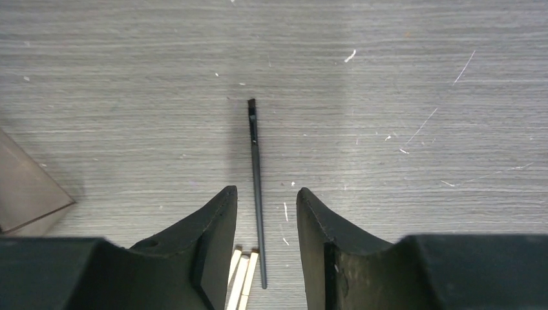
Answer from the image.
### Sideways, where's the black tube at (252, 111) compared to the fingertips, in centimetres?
1.1 centimetres left.

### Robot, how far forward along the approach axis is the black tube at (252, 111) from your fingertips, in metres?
0.091 metres.

